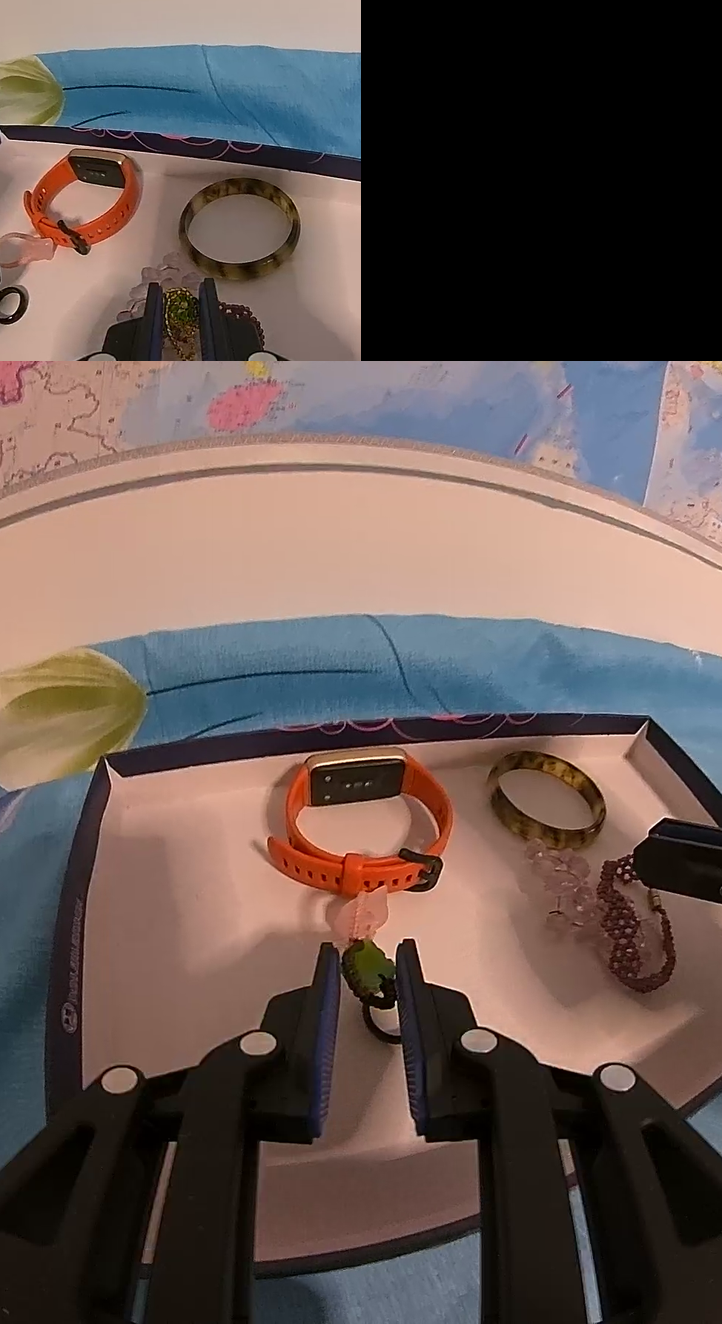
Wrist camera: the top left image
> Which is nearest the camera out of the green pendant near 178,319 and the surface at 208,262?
the green pendant near 178,319
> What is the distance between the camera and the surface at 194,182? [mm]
213 mm
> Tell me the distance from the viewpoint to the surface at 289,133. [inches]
9.9 in
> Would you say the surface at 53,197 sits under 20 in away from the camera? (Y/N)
Y
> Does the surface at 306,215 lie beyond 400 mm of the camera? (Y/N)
N
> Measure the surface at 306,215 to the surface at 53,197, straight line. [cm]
15.5 cm
